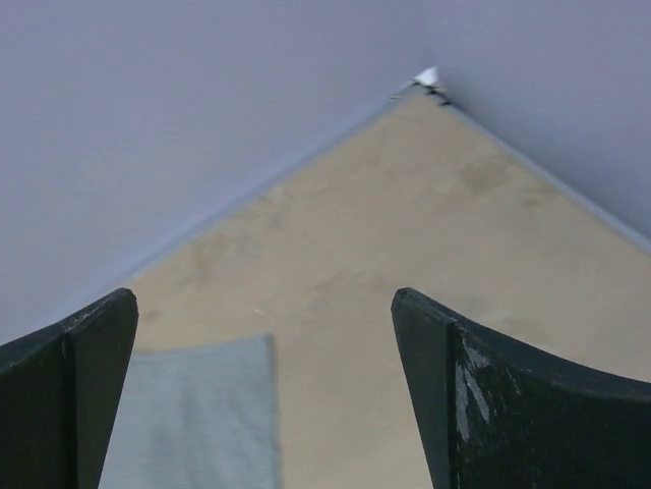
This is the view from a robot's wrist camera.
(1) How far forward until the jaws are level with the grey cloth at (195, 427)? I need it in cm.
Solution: 4.2 centimetres
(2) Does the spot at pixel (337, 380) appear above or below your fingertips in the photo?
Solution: below
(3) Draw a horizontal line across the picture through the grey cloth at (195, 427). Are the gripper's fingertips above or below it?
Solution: above
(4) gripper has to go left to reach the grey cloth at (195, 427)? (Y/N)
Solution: Y
